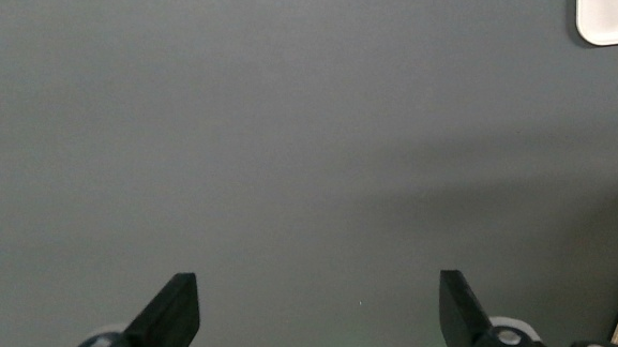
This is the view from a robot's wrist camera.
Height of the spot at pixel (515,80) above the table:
0.0 cm
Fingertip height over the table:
41.7 cm
